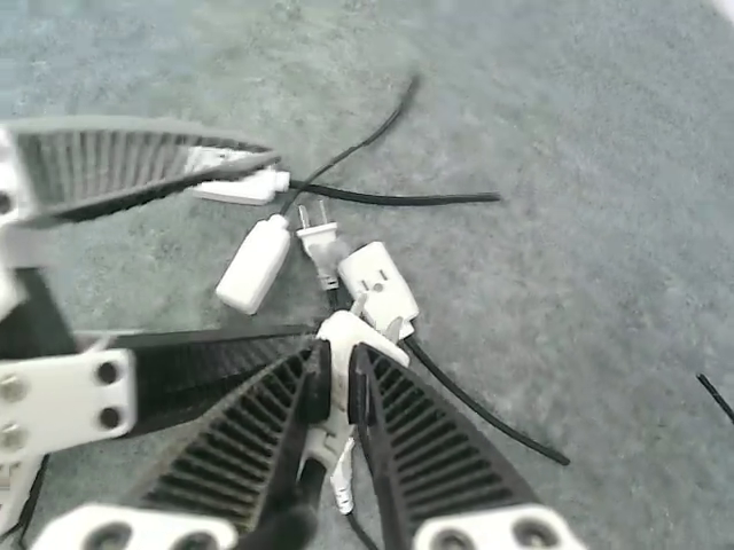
Measure how much further back the spot at column 551, row 81 is relative to the small white plastic connector located at column 350, row 330. Answer: approx. 21.1 cm
Determine whether the spot at column 321, row 393 or the spot at column 661, row 387 is closer to the camera. Answer: the spot at column 321, row 393
What distance separates the white oblong socket block located at column 379, row 285 from the camera? Answer: approx. 29.3 cm
What's the camera depth reading for the white two-prong plug located at column 319, row 240? Answer: approx. 30.6 cm
If I'm looking through this camera, how far away is the spot at column 532, row 306? Answer: approx. 32.4 cm
